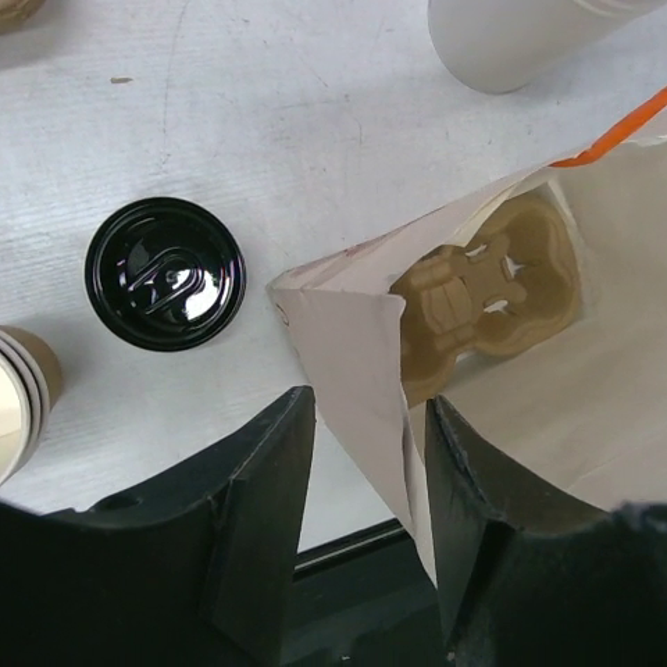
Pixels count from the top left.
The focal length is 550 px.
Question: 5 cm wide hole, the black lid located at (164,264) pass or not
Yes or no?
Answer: no

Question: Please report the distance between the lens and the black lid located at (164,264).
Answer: 0.329 m

